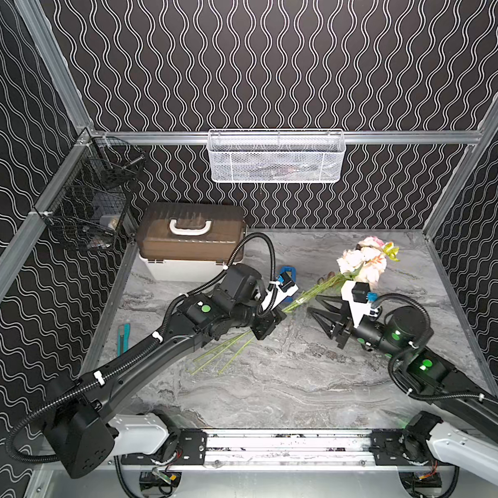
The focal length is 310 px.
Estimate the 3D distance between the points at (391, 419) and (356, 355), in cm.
18.4
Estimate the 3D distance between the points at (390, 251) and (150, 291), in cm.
76.6
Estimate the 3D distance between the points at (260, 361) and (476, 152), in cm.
92.6
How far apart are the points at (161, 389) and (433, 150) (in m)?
1.106
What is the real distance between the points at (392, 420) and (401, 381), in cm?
31.3
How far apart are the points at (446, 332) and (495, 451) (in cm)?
44.9
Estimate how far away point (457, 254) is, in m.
1.082
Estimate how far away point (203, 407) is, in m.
0.821
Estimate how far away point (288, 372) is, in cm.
87.9
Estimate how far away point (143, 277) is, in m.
1.082
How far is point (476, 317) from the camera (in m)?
0.984
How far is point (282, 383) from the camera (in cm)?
85.6
